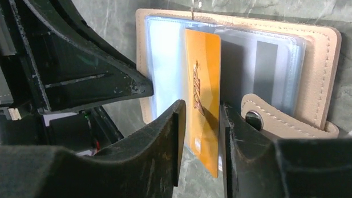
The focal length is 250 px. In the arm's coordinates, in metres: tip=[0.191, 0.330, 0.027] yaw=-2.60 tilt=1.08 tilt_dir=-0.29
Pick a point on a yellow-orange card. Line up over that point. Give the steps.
Yellow-orange card: at (202, 72)
Going straight down, the gripper lands at: (205, 106)
Error right in the picture ≈ 0.000 m
Error up in the picture ≈ 0.021 m
Picture right, in the arm's axes = (cos(yaw), sin(yaw)) = (cos(-2.60), sin(-2.60)) = (-0.857, -0.516)
Picture up, in the arm's axes = (-sin(yaw), cos(yaw)) = (0.516, -0.857)
Move = error right · picture right + error up · picture up = 0.000 · (-0.857, -0.516) + 0.021 · (0.516, -0.857) = (0.011, -0.018) m
New position = tip + move = (0.191, 0.330) + (0.011, -0.018) = (0.202, 0.312) m
Distance to move = √(0.011² + (-0.018)²) = 0.021 m
Lined up to begin with (within 0.02 m)? 0.021 ≥ 0.02, so no
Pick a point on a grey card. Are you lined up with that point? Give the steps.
Grey card: at (265, 69)
Going straight down, the gripper lands at: (205, 106)
Error right in the picture ≈ 0.038 m
Error up in the picture ≈ 0.026 m
Picture right, in the arm's axes = (cos(yaw), sin(yaw)) = (cos(-2.60), sin(-2.60)) = (-0.857, -0.516)
Picture up, in the arm's axes = (-sin(yaw), cos(yaw)) = (0.516, -0.857)
Move = error right · picture right + error up · picture up = 0.038 · (-0.857, -0.516) + 0.026 · (0.516, -0.857) = (-0.019, -0.042) m
New position = tip + move = (0.191, 0.330) + (-0.019, -0.042) = (0.172, 0.288) m
Distance to move = √((-0.019)² + (-0.042)²) = 0.046 m
Lined up (within 0.02 m)? 0.046 ≥ 0.02, so no
